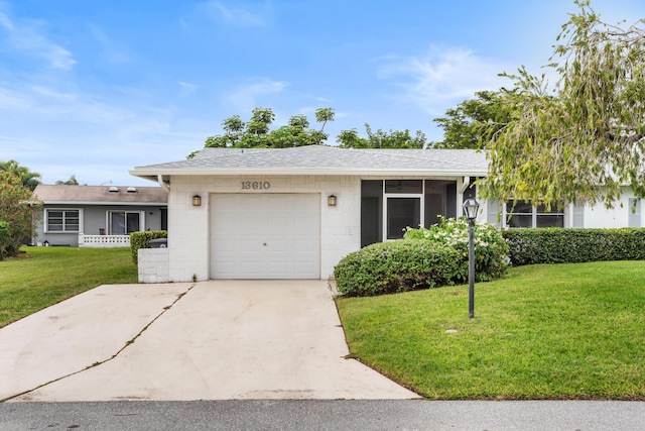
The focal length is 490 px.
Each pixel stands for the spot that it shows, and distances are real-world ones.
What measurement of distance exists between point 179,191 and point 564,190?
856 cm

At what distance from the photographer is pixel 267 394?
4.70m

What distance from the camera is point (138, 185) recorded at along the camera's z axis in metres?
29.2

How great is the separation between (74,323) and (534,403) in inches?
262

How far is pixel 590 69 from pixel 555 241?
7.82 m

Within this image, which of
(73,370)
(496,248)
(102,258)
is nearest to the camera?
(73,370)

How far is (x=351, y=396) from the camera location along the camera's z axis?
15.1 feet

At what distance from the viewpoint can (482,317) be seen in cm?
670

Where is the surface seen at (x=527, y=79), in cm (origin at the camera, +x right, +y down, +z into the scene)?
(250, -166, 601)

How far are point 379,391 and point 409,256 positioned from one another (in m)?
4.65

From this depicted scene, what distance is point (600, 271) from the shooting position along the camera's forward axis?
390 inches

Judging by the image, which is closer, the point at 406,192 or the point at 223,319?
the point at 223,319

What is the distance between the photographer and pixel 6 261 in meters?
17.6

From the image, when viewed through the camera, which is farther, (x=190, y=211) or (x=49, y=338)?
(x=190, y=211)

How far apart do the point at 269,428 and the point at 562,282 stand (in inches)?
257

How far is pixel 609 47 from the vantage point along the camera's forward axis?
209 inches

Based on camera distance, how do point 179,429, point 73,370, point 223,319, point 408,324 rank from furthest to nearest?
point 223,319
point 408,324
point 73,370
point 179,429

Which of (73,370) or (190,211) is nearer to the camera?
(73,370)

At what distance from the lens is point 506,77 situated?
6012 millimetres

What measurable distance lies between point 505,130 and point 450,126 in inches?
1033

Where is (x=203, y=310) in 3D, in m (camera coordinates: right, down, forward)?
(-2.06, 1.63, 8.51)

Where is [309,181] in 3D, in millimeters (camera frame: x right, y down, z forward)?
(-300, -815, 11734)

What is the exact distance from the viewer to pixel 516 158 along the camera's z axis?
597 centimetres
